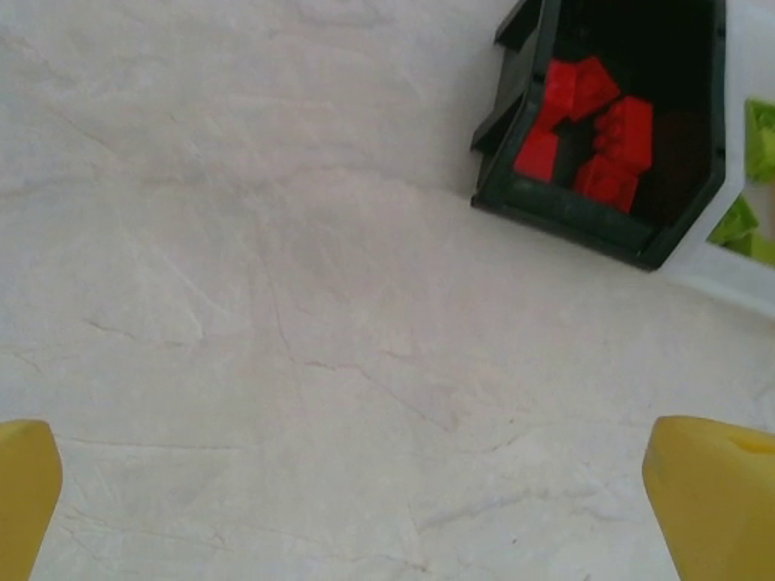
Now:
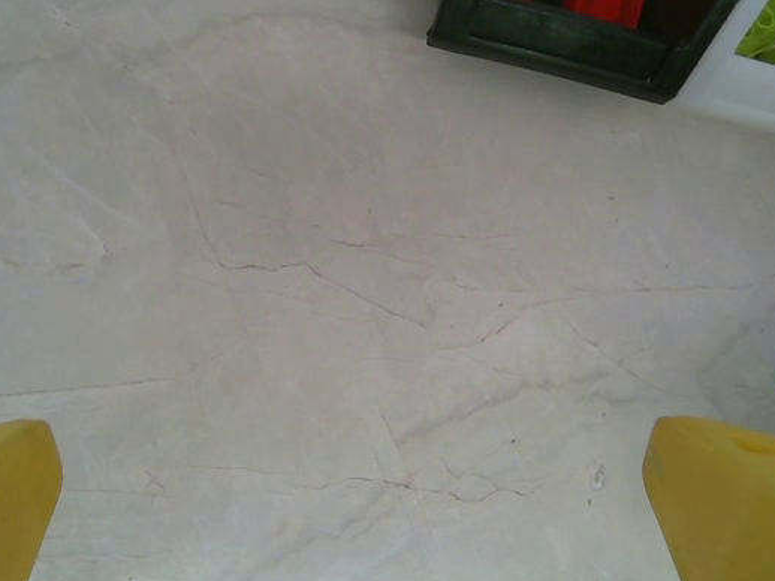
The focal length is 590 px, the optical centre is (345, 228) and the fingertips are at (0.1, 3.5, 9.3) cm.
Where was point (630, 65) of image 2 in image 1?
[624, 239]
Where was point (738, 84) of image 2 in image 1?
[709, 264]
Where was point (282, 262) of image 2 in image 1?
[339, 363]
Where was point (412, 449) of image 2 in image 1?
[430, 537]
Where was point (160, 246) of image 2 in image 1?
[246, 337]
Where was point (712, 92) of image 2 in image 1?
[689, 268]
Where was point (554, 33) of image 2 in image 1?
[567, 208]
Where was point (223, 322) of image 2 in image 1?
[288, 406]
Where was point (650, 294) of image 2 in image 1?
[633, 428]
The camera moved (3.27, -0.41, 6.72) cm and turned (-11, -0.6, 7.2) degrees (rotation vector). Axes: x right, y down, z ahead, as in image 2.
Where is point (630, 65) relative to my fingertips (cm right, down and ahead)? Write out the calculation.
Same point in image 1: (624, 239)
Lens distortion: small, but the shift is too small to rely on once the turn is undone
Estimated depth ≈ 26.3 cm
Right of the camera = (x - centre x) * depth / focal length = (630 - 345) * 26.3 / 590 = 12.7 cm
Down from the camera = (y - centre y) * depth / focal length = (65 - 228) * 26.3 / 590 = -7.3 cm
Offset = (right, down, depth) - fingertips = (12.7, -7.3, 26.3) - (0.1, 3.5, 9.3) = (12.6, -10.8, 17.0) cm
Between the fingers? no
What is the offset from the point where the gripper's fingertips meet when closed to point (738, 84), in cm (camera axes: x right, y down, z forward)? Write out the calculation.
Same point in image 1: (709, 264)
Lens distortion: small
With the camera's turn undone = (709, 264) rotated by (11, 0.6, -7.2) degrees = (717, 103)
Shift in x = 717 - 738 = -21 px
Pixels from centre = 717 - 345 = 372 px
Depth = (focal length * move right - pixels from centre * move ahead) / shift = (590 * 3.27 - 372 * 6.72) / (-21) = (1929.3 - 2499.84) / (-21) = -570.54 / (-21) = 27.2 cm
Right of the camera ≈ 18.4 cm
Down from the camera ≈ -6.7 cm
Offset = (right, down, depth) - fingertips = (18.4, -6.7, 27.2) - (0.1, 3.5, 9.3) = (18.3, -10.2, 17.9) cm
Between the fingers? no
